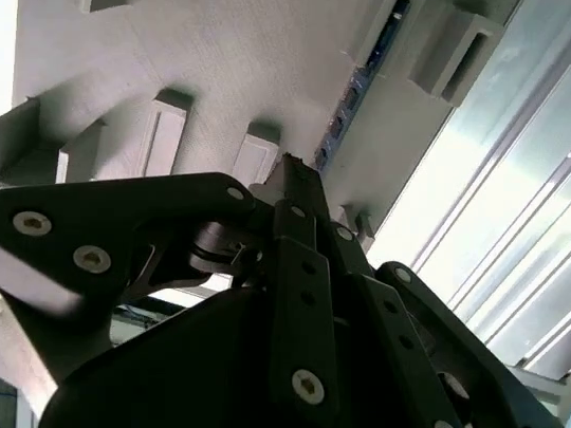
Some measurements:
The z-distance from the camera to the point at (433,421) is 0.07 m.
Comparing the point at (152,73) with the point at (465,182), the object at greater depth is the point at (465,182).
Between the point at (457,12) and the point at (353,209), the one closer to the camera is the point at (457,12).
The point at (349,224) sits 0.23 m from the camera.
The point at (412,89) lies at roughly 0.21 m from the camera.
